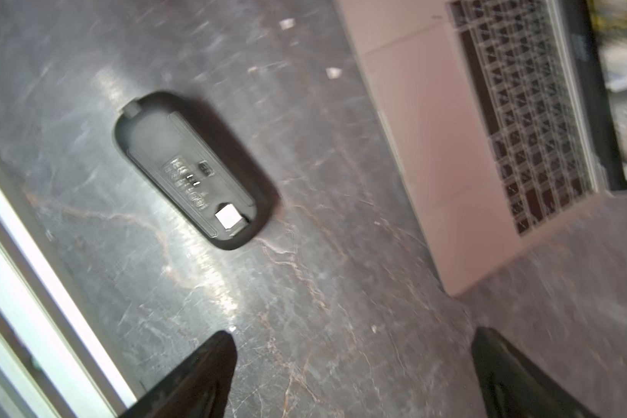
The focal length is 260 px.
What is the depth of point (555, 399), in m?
0.07
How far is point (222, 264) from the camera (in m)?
0.21
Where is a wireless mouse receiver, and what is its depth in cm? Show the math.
Location: (196, 170)
Opposite edges: (165, 194), (223, 137)
Span in pixels = sqrt((223 - 165)^2 + (194 - 137)^2) = 81 px
Physical span: about 5.2 cm
Distance from the camera = focal length * physical span / span in pixels = 260 * 5.2 / 81 = 16.7 cm
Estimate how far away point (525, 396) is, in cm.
6.8
